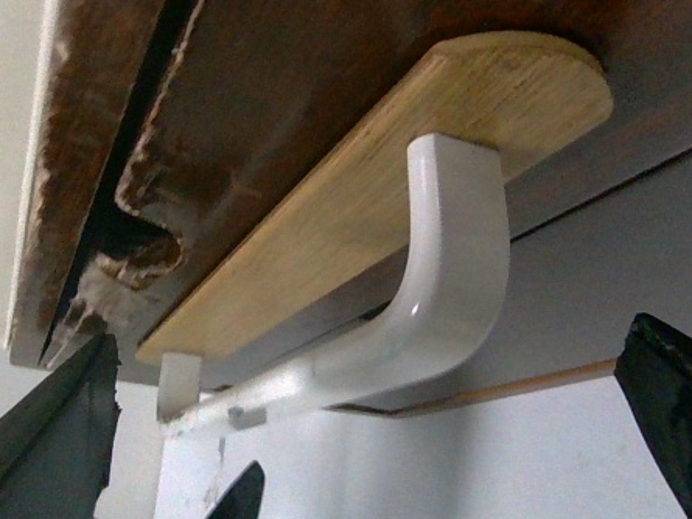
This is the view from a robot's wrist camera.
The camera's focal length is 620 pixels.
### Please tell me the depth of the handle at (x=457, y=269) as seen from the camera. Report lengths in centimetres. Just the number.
8.1

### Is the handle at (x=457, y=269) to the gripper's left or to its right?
right

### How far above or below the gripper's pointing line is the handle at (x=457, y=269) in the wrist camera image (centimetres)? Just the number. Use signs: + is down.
-2.1

